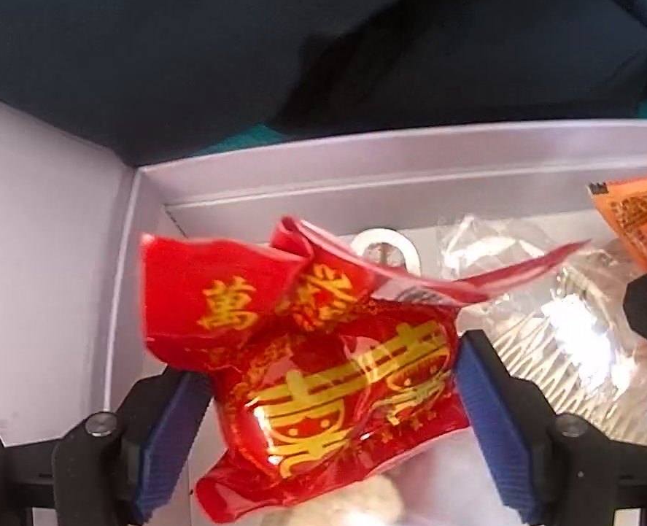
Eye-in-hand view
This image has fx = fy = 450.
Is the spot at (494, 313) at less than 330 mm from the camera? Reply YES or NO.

YES

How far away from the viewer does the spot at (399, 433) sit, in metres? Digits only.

0.105

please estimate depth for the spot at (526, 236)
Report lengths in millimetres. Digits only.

157

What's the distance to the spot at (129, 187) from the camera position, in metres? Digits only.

0.137

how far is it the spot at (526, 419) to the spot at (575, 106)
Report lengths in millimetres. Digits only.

124

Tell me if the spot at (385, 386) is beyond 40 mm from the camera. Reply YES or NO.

YES

